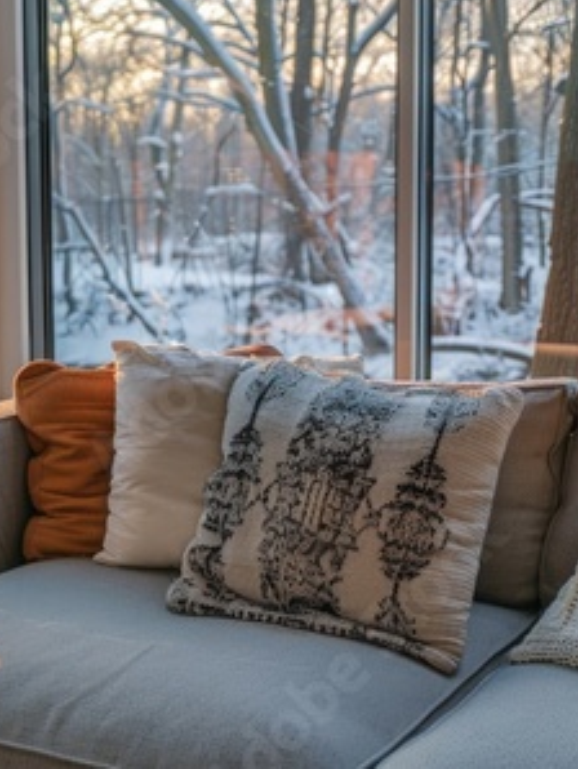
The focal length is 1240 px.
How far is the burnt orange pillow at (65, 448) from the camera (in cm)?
249.4
